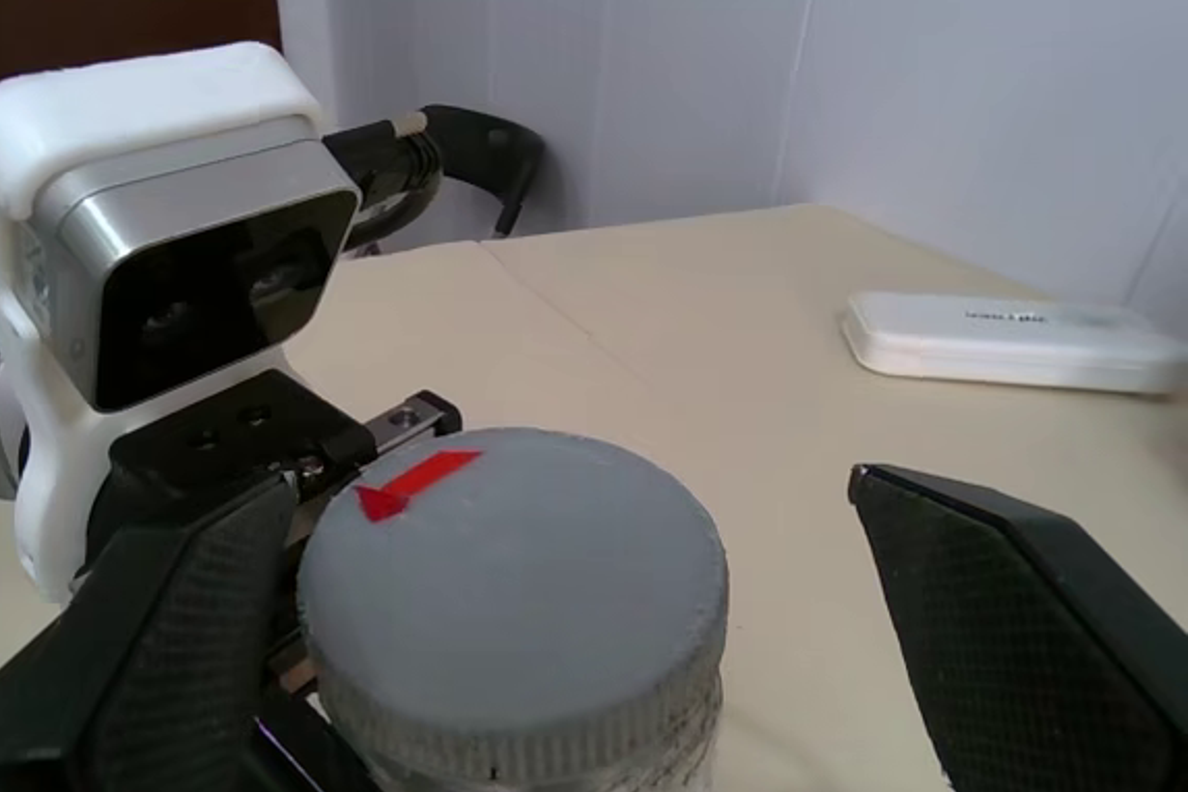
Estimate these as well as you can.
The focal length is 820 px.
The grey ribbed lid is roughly 2 inches across.
